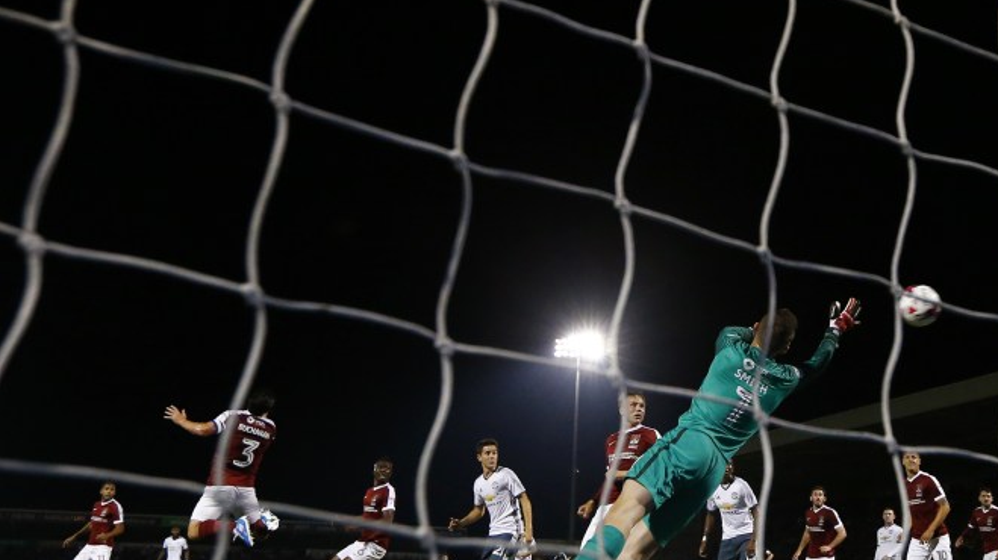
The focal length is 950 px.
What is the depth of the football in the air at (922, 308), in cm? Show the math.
Opposite edges: (897, 305), (941, 305)
Actual size ≈ 16.8 cm
Size in the image = 941 - 897 = 44 px
Depth = focal length · actual size / size in the image = 950 · 16.8 / 44 = 362.7 cm
